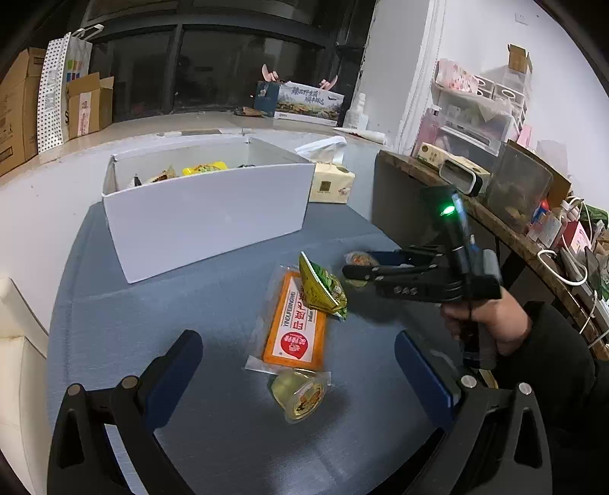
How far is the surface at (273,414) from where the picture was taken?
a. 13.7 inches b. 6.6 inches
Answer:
b.
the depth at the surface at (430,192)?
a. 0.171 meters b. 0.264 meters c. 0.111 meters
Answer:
a.
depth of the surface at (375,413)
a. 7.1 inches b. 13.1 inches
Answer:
a.
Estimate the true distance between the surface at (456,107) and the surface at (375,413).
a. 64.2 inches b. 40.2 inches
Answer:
b.
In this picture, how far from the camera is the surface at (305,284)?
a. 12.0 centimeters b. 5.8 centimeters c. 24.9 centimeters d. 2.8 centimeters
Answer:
c.
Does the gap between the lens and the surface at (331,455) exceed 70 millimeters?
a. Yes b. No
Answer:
a.
